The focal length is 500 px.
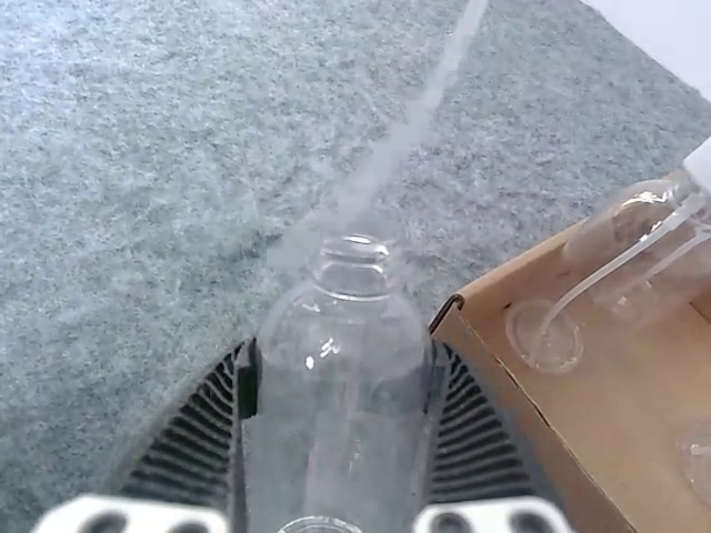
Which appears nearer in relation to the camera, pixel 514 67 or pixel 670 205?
pixel 670 205

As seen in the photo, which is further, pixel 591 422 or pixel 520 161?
pixel 520 161

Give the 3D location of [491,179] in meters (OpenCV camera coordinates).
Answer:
(0.088, -0.062, 0.353)

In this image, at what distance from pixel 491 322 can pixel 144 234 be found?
0.641 ft

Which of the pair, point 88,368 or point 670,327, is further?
point 670,327

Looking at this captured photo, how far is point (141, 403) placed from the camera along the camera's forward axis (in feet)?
0.714

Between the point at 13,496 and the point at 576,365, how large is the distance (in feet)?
0.903

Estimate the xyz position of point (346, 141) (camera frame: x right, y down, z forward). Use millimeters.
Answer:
(-13, -85, 336)

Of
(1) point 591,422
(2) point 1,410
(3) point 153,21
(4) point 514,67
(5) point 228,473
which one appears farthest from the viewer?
(4) point 514,67

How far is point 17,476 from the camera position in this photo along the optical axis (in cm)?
19.3

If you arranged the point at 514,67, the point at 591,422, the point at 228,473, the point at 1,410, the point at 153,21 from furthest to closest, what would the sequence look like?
the point at 514,67, the point at 153,21, the point at 591,422, the point at 1,410, the point at 228,473

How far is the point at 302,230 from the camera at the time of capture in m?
0.287

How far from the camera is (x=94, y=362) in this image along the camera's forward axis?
222 mm

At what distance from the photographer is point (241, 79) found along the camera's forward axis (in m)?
0.345

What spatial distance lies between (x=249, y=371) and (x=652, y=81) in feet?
1.592

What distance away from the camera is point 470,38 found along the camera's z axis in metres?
0.445

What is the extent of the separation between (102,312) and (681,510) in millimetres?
302

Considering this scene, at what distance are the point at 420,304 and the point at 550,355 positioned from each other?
8.0 centimetres

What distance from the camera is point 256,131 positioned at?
321mm

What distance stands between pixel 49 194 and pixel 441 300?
0.216 m

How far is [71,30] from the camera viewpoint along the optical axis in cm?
33.2

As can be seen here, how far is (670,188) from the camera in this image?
227mm

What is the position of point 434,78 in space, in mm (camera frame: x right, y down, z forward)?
(55, -151, 401)
